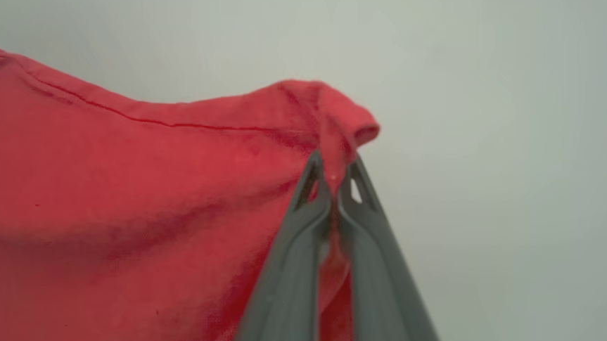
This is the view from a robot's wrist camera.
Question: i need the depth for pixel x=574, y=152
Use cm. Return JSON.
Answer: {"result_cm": 28.8}

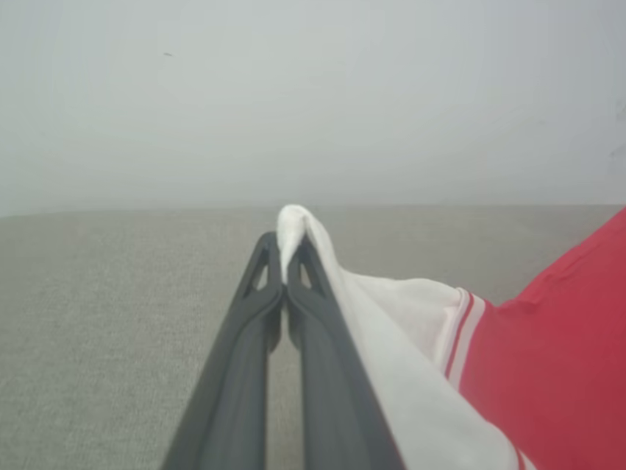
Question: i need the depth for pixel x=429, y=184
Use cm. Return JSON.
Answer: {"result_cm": 69.9}

